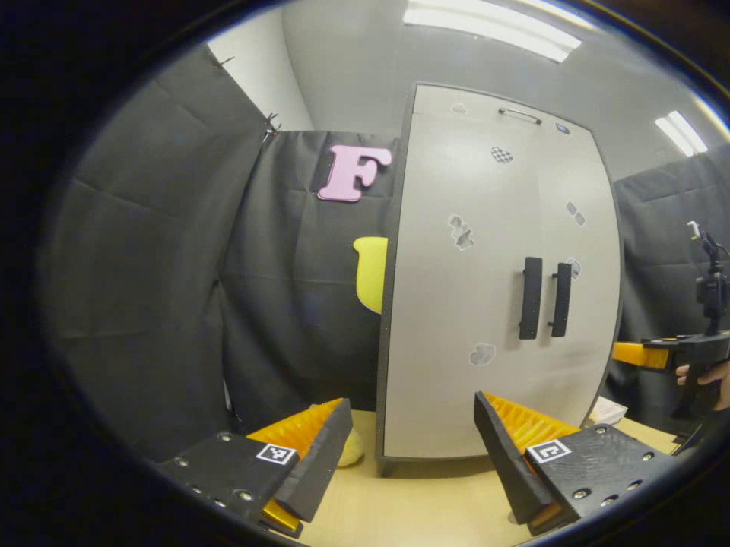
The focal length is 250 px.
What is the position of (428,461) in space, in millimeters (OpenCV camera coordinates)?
(104, 429, 334)

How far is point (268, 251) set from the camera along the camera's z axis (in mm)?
914

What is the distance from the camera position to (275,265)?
917 mm

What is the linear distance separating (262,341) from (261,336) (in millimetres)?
25

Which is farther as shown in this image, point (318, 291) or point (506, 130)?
point (318, 291)

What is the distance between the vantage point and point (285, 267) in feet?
3.02

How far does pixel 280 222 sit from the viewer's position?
919mm

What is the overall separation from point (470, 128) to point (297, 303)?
850 millimetres

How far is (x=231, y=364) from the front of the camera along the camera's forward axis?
0.87 meters

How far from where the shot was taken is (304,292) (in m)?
0.92

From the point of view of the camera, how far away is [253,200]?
0.91 meters

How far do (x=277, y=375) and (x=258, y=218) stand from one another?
73.2 cm

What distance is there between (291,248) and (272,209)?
20.7 centimetres

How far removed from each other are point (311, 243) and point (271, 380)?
26.56 inches

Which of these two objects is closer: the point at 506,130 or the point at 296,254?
the point at 506,130

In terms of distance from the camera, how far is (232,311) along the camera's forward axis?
89.7 cm

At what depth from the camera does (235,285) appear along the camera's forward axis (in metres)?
0.90

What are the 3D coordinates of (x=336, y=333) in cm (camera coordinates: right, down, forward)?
(-11.9, 27.1, 93.9)

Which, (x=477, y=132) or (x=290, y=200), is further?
(x=290, y=200)

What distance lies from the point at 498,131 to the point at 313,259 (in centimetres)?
78.4

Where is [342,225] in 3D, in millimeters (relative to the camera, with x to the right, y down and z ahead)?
(-93, -216, 948)
